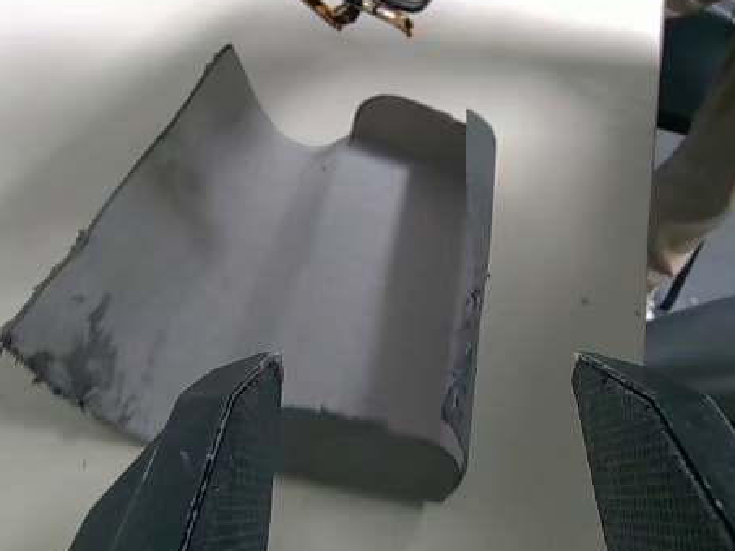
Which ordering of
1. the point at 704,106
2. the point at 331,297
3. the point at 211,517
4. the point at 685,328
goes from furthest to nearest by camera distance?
the point at 704,106 > the point at 685,328 > the point at 331,297 > the point at 211,517

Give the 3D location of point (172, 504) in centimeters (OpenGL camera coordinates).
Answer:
(-1.9, -2.3, -6.2)

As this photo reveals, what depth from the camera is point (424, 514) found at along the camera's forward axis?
0.516 feet

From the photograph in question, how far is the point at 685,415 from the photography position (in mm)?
74

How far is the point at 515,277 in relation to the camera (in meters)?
0.226

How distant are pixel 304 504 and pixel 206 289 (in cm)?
7.8

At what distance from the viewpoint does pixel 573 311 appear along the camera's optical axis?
218 mm

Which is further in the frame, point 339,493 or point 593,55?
point 593,55

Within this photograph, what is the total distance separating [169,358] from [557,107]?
0.225 metres

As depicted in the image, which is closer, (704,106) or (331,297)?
(331,297)

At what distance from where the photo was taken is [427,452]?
14.9 cm

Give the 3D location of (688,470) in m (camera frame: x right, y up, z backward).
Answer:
(0.034, -0.021, -0.066)

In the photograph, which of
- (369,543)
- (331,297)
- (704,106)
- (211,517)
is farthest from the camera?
(704,106)

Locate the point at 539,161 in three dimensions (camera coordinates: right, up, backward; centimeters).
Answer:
(7.3, 4.9, -28.0)

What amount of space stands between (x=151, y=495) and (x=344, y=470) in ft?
0.320

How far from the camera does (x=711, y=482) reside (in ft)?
0.210

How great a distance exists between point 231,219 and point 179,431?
0.521 ft

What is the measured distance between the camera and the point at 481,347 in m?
0.201

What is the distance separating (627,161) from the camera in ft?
0.951

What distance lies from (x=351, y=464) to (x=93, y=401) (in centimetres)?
6.7

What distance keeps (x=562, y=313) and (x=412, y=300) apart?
51mm

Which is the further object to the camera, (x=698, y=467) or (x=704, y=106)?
(x=704, y=106)

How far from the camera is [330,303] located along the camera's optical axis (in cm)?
20.7
